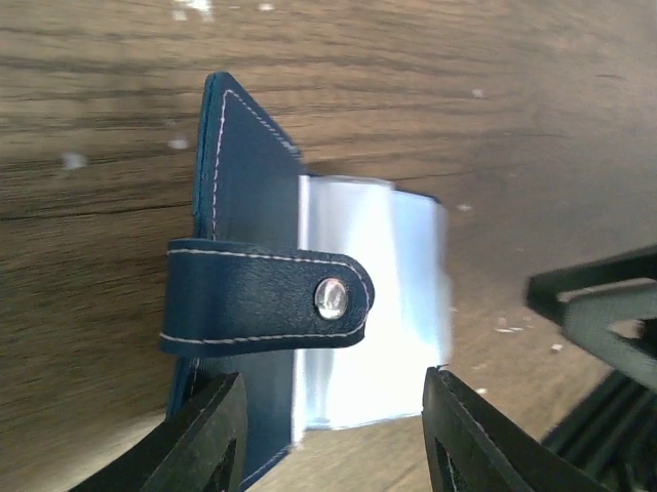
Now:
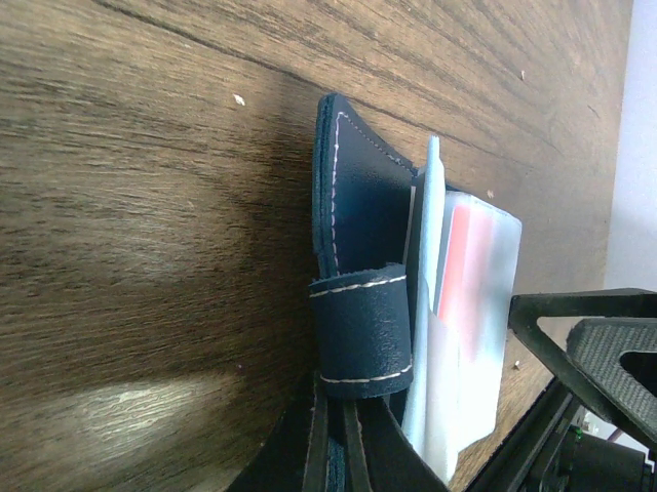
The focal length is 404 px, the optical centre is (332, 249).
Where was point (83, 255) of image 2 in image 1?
[128, 340]
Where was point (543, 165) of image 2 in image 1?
[537, 157]
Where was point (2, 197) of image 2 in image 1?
[84, 321]
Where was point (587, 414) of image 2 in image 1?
out of view
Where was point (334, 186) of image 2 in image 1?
moved
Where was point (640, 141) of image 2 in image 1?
out of view
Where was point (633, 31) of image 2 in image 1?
out of view
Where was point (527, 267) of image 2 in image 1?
[542, 255]
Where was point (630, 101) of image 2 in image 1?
out of view
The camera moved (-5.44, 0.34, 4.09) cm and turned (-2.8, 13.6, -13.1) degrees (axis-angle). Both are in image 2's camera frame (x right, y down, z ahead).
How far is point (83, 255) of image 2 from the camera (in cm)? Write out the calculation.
In image 1: (128, 340)
Lens distortion: small
Without the rotation = (128, 340) rotated by (2.8, -13.6, 13.1) degrees = (-26, 265)
Disparity in x = -26 - 83 = -109 px
Pixels from centre = -26 - 332 = -358 px
Depth = (focal length × move right - pixels from centre × move ahead) / disparity = (404 × (-5.44) - (-358) × 4.09) / (-109) = (-2197.76 - (-1464.22)) / (-109) = -733.54 / (-109) = 6.7 cm
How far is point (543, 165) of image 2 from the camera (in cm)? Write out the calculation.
In image 1: (537, 157)
Lens distortion: small
Without the rotation = (537, 157) rotated by (2.8, -13.6, 13.1) degrees = (445, 180)
Disparity in x = 445 - 543 = -98 px
Pixels from centre = 445 - 332 = 113 px
Depth = (focal length × move right - pixels from centre × move ahead) / disparity = (404 × (-5.44) - 113 × 4.09) / (-98) = (-2197.76 - 462.17) / (-98) = -2659.93 / (-98) = 27.1 cm
